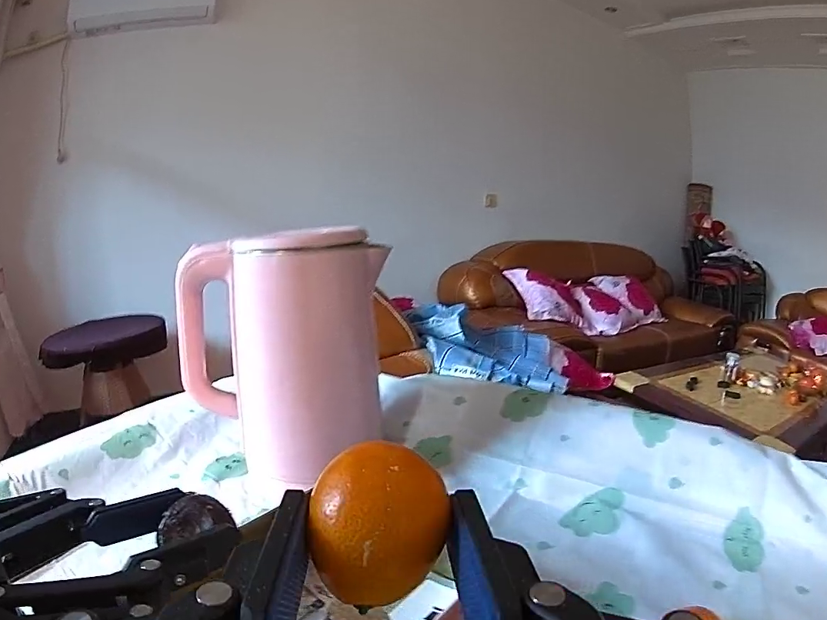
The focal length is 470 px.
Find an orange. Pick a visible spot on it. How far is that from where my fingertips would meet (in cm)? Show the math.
Where the fingertips would meet: pixel (379, 511), depth ≈ 12.9 cm
Orange: pixel (380, 505), depth ≈ 10.3 cm
Ahead = object depth − fingertip depth = 10.3 − 12.9 = -2.6 cm
Right of the fingertips ≈ 0.0 cm
Down from the fingertips ≈ -0.9 cm
Straight-line distance = √(ahead² + right² + down²) = √((-2.6)² + 0.0² + (-0.9)²) = 2.8 cm
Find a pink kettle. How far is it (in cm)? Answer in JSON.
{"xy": [303, 401], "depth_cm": 39.8}
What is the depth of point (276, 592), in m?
0.081
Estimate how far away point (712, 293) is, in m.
3.168
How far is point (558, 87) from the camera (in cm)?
277.3
